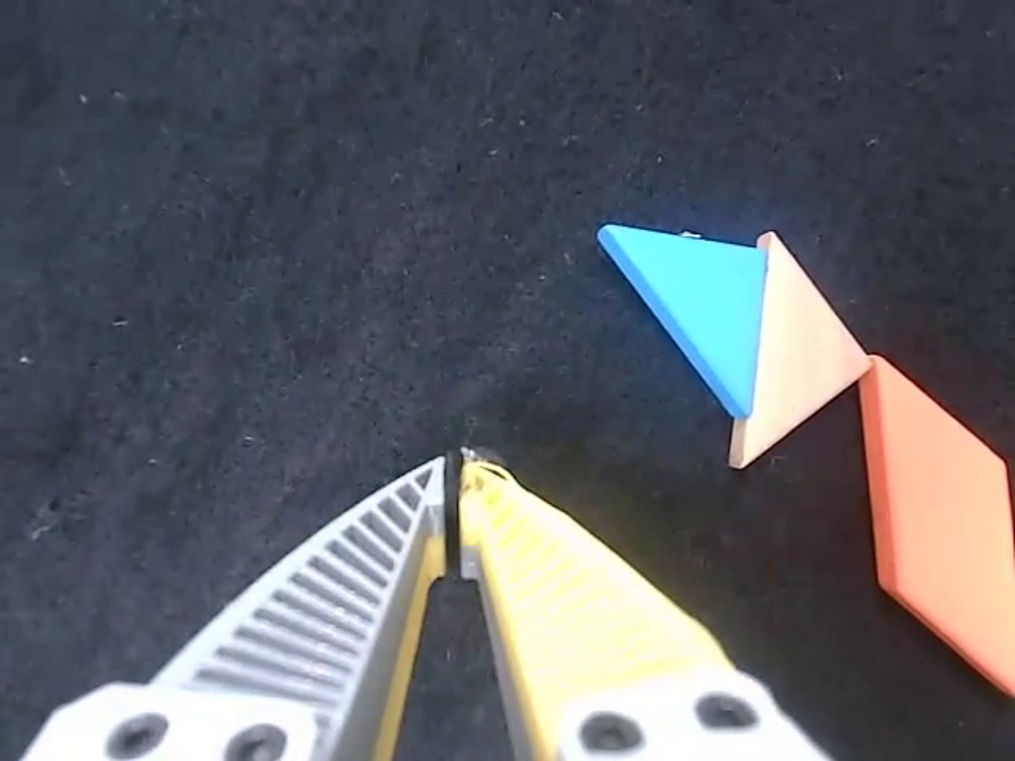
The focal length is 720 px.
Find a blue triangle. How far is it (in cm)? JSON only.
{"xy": [703, 286], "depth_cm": 14.8}
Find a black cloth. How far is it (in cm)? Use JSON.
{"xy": [305, 265], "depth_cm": 15.3}
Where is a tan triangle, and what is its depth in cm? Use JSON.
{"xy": [812, 357], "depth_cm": 14.8}
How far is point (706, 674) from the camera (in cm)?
7.9
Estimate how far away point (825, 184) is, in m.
0.159
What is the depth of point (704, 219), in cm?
15.7
